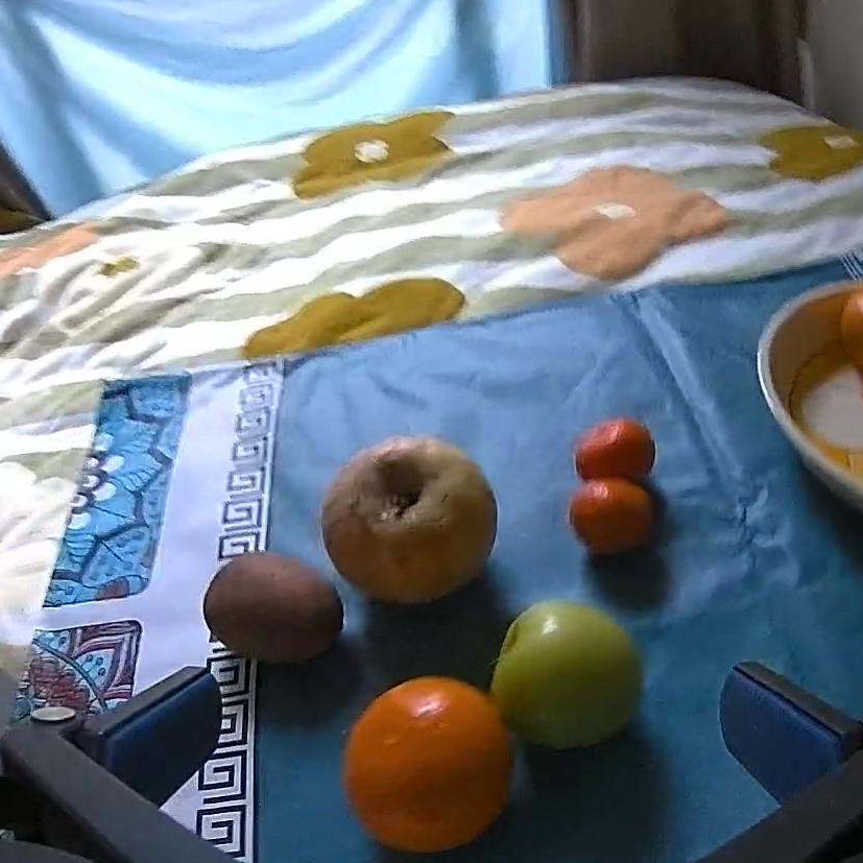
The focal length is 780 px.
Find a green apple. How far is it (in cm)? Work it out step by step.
Pixel: (567, 684)
Endpoints: (498, 658), (641, 694)
Apparent span = sqrt((641 - 498)^2 + (694 - 658)^2) = 147 px
Actual span ≈ 5.3 cm
Distance from the camera = focal length * actual span / apparent span = 780 * 5.3 / 147 = 28.1 cm
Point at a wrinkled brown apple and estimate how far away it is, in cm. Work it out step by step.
Pixel: (410, 509)
Endpoints: (321, 520), (496, 520)
Apparent span = 496 - 321 = 175 px
Actual span ≈ 7.2 cm
Distance from the camera = focal length * actual span / apparent span = 780 * 7.2 / 175 = 32.1 cm
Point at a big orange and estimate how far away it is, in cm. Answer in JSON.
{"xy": [428, 754], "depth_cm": 24.2}
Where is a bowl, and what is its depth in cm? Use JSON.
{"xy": [810, 320], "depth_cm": 41.0}
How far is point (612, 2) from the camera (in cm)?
130.2
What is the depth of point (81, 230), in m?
1.124
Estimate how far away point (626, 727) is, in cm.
28.9
